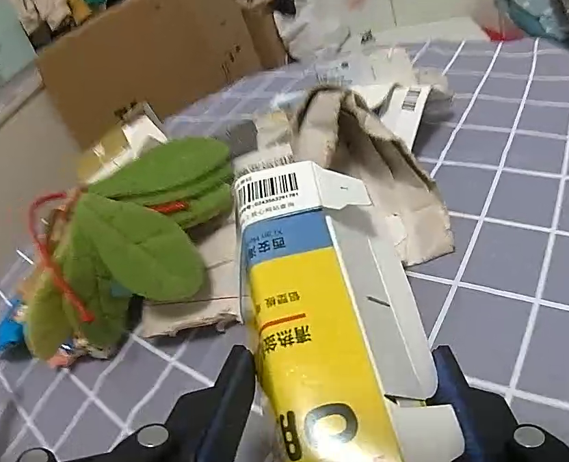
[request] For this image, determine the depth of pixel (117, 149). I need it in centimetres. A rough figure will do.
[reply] About 30 cm.
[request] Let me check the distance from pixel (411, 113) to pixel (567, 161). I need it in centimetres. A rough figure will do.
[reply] About 9 cm, straight-line.
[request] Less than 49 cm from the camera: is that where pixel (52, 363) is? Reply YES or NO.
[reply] YES.
